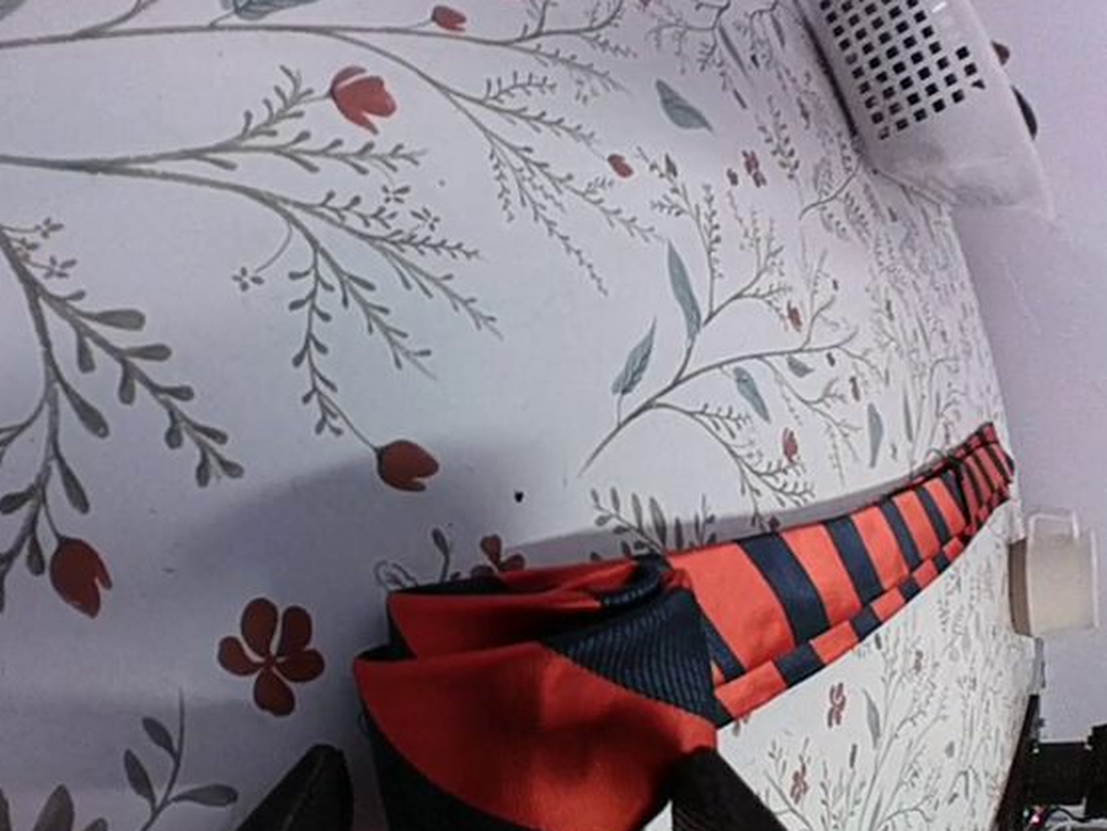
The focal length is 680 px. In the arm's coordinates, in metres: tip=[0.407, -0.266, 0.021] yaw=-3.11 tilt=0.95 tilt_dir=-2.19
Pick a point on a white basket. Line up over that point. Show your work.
White basket: pixel (928, 94)
Spot straight below the gripper: (510, 778)
Offset right in the picture ≈ 0.273 m
Offset up in the picture ≈ 0.287 m
Picture right, in the arm's axes = (cos(yaw), sin(yaw)) = (cos(-3.11), sin(-3.11)) = (-1.000, -0.032)
Picture up, in the arm's axes = (-sin(yaw), cos(yaw)) = (0.032, -1.000)
Move = offset right × picture right + offset up × picture up = 0.273 × (-1.000, -0.032) + 0.287 × (0.032, -1.000) = (-0.264, -0.296) m
Goal = tip + move = (0.407, -0.266) + (-0.264, -0.296) = (0.143, -0.562) m
Distance to move = √((-0.264)² + (-0.296)²) = 0.397 m
Lined up to begin with (within 0.02 m)? 0.397 ≥ 0.02, so no
